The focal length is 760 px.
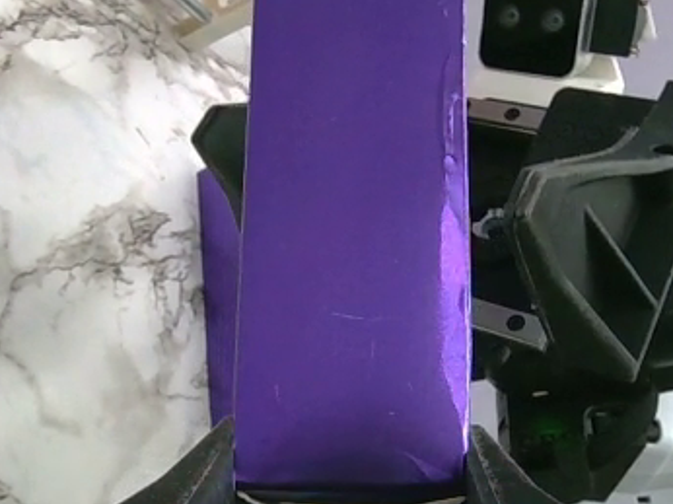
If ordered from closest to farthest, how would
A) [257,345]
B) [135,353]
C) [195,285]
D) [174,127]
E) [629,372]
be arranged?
[257,345] < [629,372] < [135,353] < [195,285] < [174,127]

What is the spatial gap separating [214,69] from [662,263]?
0.421 meters

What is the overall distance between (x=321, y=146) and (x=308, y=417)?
0.151 feet

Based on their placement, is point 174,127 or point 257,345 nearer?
point 257,345

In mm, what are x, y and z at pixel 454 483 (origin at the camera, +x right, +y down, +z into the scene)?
(18, 36, 114)

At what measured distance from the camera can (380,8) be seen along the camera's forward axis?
0.460 feet

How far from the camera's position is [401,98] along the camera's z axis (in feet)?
0.440

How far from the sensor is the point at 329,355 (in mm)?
122

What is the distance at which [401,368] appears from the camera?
0.120 m

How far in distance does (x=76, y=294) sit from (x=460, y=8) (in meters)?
0.284

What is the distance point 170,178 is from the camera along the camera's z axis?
1.573 ft

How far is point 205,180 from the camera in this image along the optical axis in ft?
1.655

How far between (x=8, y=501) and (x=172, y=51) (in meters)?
0.320

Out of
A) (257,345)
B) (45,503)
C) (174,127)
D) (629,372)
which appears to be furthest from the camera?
(174,127)

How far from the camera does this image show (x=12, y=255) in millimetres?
346

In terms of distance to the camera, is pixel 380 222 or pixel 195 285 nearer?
pixel 380 222

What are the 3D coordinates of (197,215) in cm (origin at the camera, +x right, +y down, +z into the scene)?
(-8.7, -2.2, 49.5)

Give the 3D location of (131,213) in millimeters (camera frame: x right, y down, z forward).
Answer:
(-112, -20, 432)

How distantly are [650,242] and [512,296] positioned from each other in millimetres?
52

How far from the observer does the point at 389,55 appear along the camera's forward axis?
0.450 ft

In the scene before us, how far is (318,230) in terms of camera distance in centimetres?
12.9

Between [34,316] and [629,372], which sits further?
[34,316]

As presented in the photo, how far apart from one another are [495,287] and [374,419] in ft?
0.498
